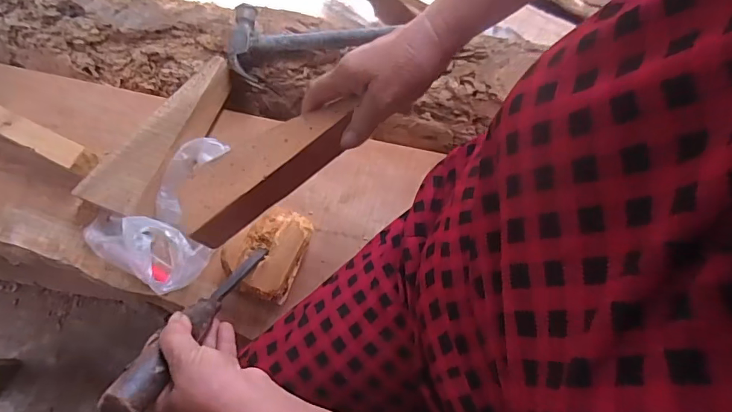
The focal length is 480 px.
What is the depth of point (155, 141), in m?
0.60
